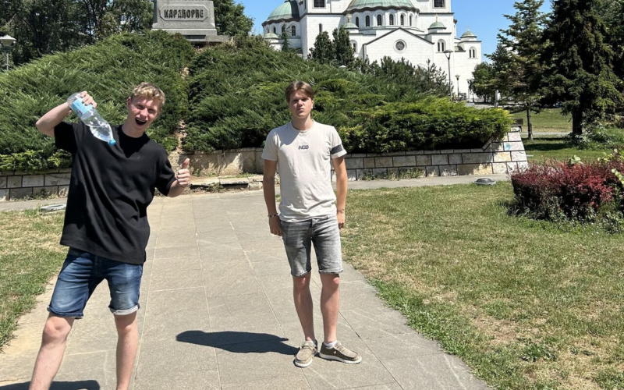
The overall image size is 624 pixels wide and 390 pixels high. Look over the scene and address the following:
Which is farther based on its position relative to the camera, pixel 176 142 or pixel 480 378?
pixel 176 142

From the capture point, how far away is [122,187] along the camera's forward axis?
2.79 meters

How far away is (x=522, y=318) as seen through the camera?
13.3 ft

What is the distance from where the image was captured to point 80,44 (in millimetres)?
55031

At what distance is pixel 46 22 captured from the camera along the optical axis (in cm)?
5381

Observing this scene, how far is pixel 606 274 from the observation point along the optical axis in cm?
511

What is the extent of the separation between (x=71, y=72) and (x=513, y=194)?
36.9ft

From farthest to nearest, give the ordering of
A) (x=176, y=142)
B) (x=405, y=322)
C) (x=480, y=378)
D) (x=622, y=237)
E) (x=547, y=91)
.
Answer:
(x=547, y=91)
(x=176, y=142)
(x=622, y=237)
(x=405, y=322)
(x=480, y=378)

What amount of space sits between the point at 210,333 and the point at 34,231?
16.2 feet

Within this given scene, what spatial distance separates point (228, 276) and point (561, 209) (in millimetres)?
4850

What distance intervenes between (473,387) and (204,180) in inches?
365

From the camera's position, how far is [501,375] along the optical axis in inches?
126

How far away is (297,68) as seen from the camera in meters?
17.4

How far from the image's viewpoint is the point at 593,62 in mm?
20328

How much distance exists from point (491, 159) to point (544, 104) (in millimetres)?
9322

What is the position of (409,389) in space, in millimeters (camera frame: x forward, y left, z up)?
(3121, -554, -1101)

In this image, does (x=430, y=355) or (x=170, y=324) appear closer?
(x=430, y=355)

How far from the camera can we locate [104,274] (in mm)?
2799

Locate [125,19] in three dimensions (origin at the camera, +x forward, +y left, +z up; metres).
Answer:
(57.78, 19.56, 18.34)

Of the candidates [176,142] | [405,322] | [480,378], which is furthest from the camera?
[176,142]

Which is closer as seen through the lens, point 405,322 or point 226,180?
point 405,322

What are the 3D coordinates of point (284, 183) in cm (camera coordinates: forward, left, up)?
(344, 17, 7)

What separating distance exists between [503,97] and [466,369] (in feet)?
98.9
